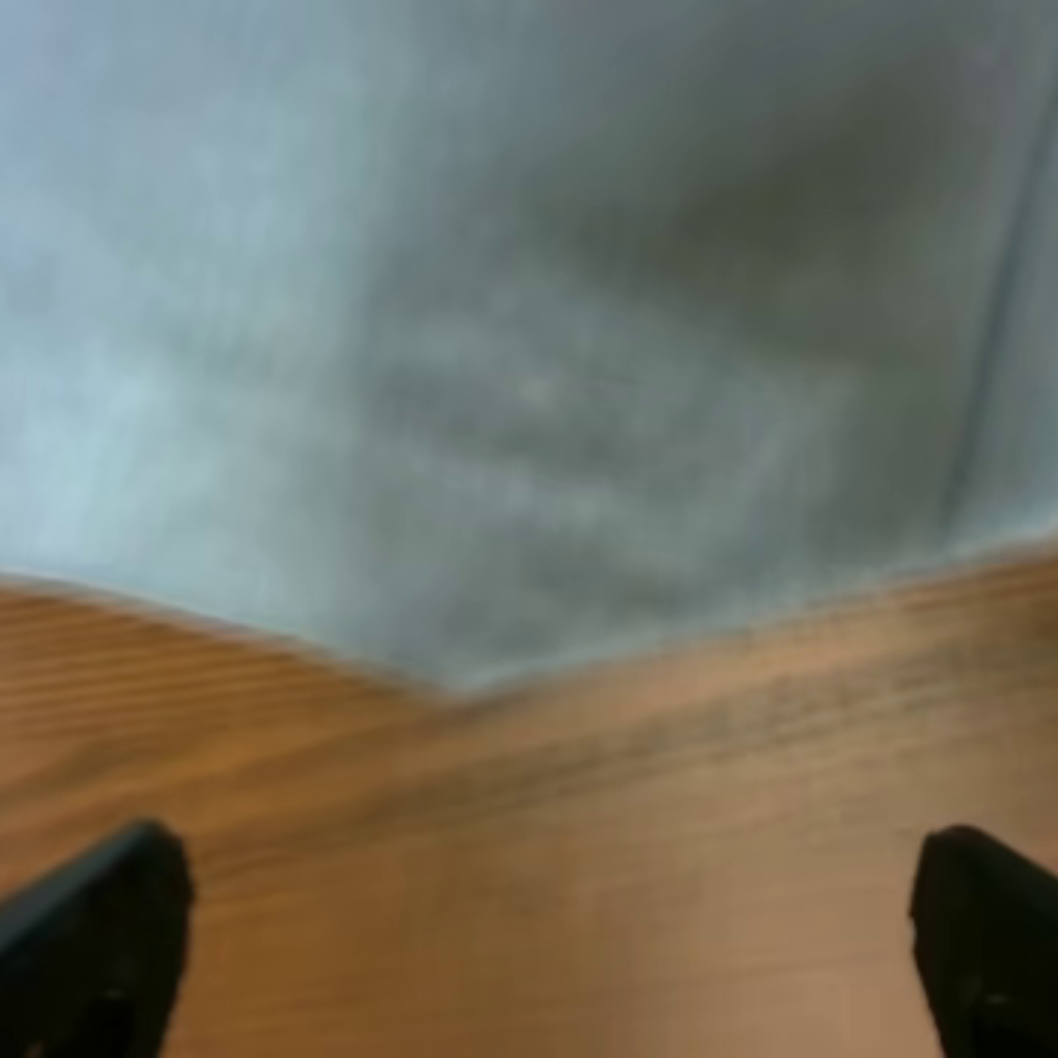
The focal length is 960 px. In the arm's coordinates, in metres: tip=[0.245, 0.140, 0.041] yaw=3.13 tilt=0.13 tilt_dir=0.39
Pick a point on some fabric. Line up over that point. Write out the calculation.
Fabric: pixel (477, 339)
Spot straight below the gripper: (592, 597)
Error right in the image ≈ -0.015 m
Error up in the image ≈ 0.039 m
Image right, in the arm's axes = (cos(yaw), sin(yaw)) = (cos(3.13), sin(3.13)) = (-1.000, 0.012)
Image up, in the arm's axes = (-sin(yaw), cos(yaw)) = (-0.012, -1.000)
Move = error right × image right + error up × image up = -0.015 × (-1.000, 0.012) + 0.039 × (-0.012, -1.000) = (0.015, -0.039) m
Target = tip + move = (0.245, 0.140) + (0.015, -0.039) = (0.260, 0.101) m
Distance to move = √(0.015² + (-0.039)²) = 0.042 m
Lined up to begin with (within 0.02 m)? 0.042 ≥ 0.02, so no
